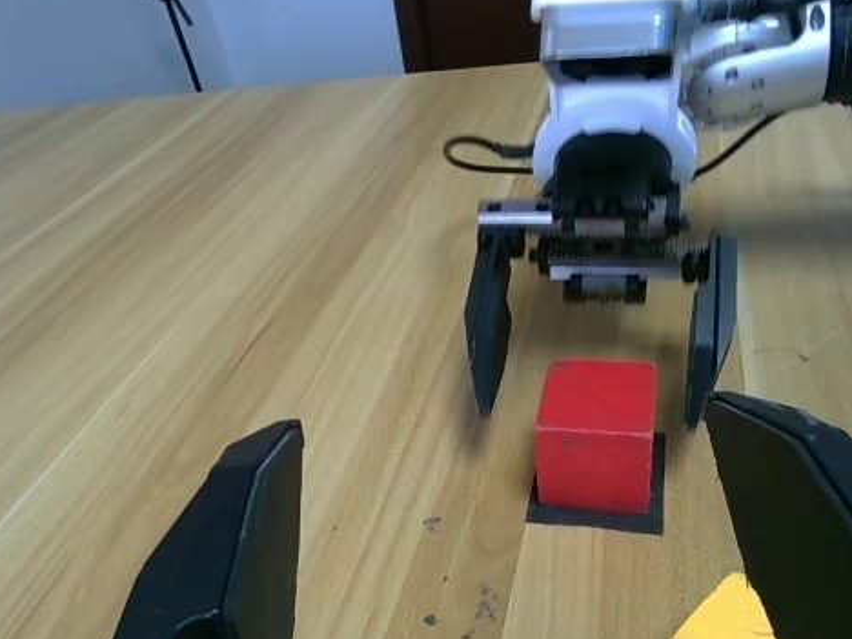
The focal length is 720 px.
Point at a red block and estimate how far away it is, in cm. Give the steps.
Position in the image: (598, 436)
Edge pixels: (591, 510), (599, 361)
Span in the image = √((599 − 591)² + (510 − 361)²) = 149 px
Actual span ≈ 5.5 cm
Depth = focal length × actual span / span in the image = 720 × 5.5 / 149 = 26.6 cm
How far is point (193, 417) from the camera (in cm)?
34.4
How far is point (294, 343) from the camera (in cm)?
38.3
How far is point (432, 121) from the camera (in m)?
0.61
